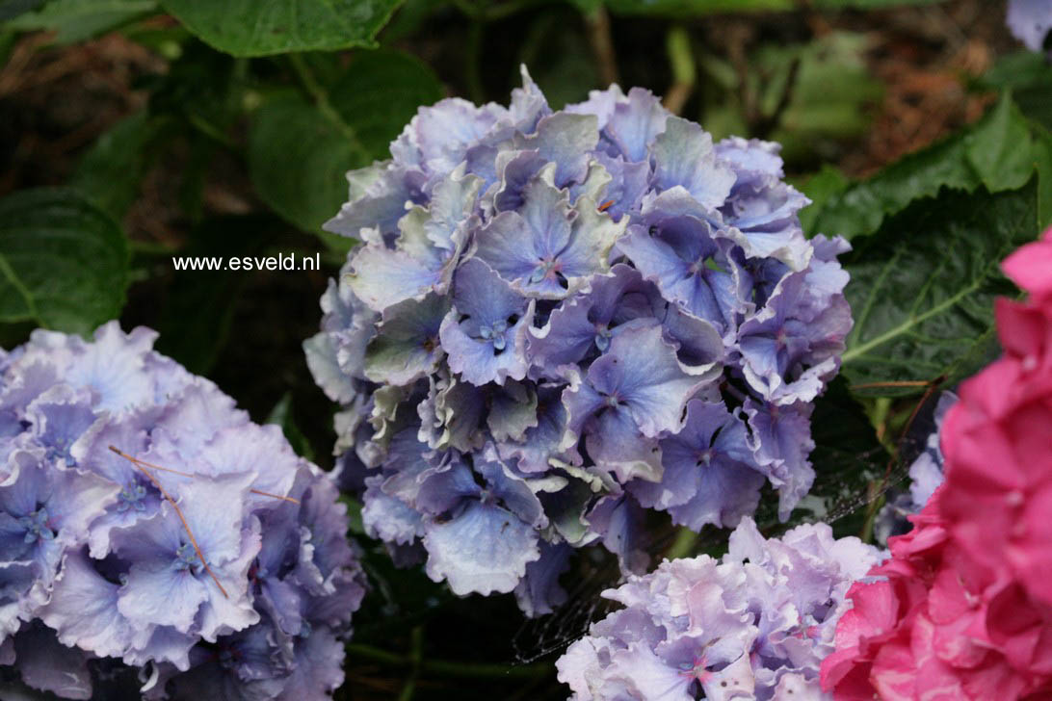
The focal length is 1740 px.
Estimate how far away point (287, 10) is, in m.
0.596
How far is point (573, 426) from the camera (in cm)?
47.1
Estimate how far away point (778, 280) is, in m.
0.489
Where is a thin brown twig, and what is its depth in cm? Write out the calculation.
Pixel: (189, 475)
Edge pixels: (111, 448), (298, 503)
Apparent span = sqrt((298 - 111)**2 + (503 - 448)**2) = 195 px
Real span ~ 5.7 cm
Distance = focal length * real span / apparent span = 1740 * 5.7 / 195 = 50.9 cm
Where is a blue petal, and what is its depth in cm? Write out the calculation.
Pixel: (480, 550)
Edge pixels: (428, 554), (537, 546)
Apparent span = sqrt((537 - 428)**2 + (554 - 546)**2) = 109 px
Real span ~ 3.0 cm
Distance = focal length * real span / apparent span = 1740 * 3.0 / 109 = 47.9 cm
